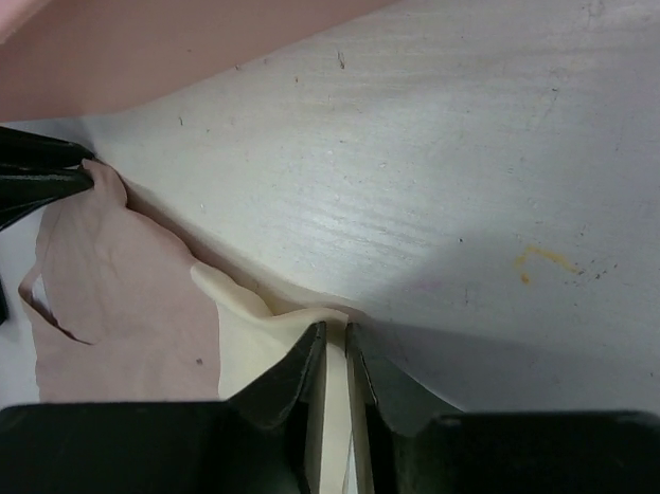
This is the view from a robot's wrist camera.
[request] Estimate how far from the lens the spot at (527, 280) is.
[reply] About 11.3 centimeters from the camera.
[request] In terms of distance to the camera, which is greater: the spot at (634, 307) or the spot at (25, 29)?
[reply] The spot at (634, 307) is the more distant one.
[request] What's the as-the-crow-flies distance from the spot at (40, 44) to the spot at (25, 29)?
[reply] They're about 1.0 centimeters apart.
